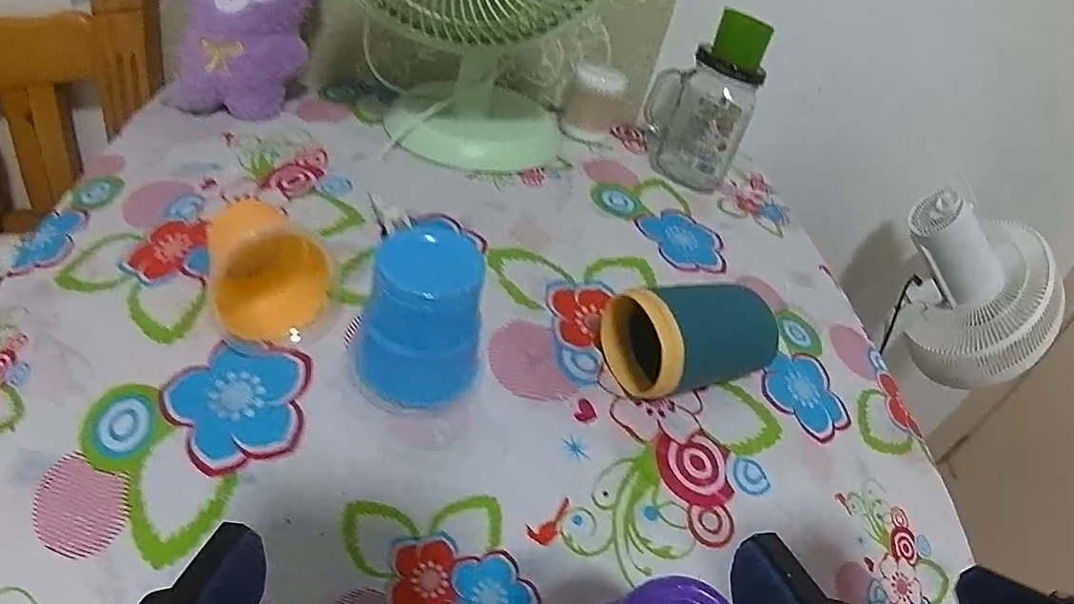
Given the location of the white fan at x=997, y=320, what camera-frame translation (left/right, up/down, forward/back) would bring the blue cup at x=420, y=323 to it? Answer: 714 millimeters to the right, 41 millimeters up, 303 millimeters forward.
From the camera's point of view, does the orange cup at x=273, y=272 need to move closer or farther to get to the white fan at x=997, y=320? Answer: Farther.
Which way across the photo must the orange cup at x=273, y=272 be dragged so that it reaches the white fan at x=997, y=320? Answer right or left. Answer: Right.
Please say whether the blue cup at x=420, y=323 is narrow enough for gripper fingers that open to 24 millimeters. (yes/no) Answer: No.
